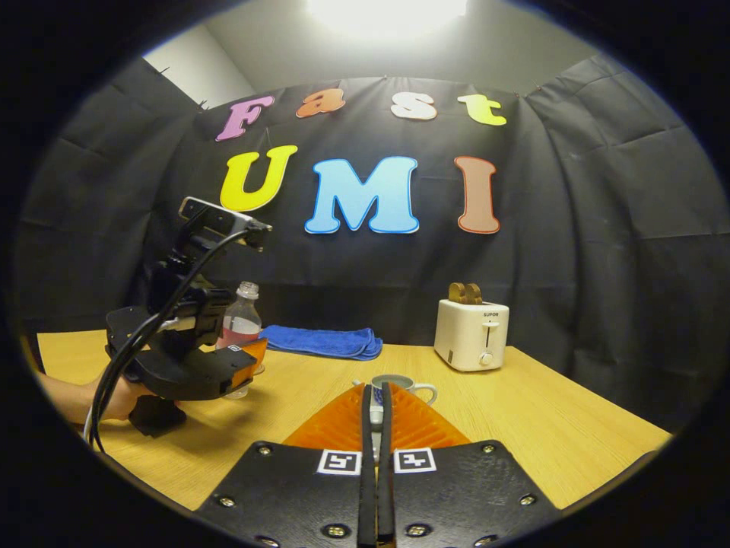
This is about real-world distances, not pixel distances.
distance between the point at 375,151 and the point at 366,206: 25.1 centimetres
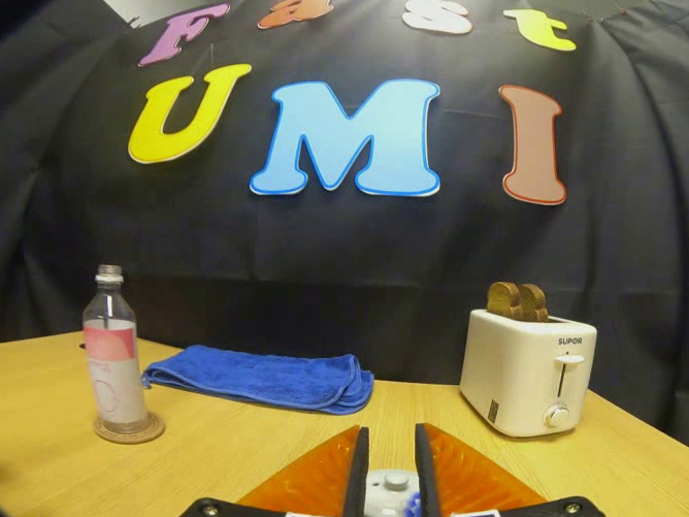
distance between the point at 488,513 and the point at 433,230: 53.8 centimetres
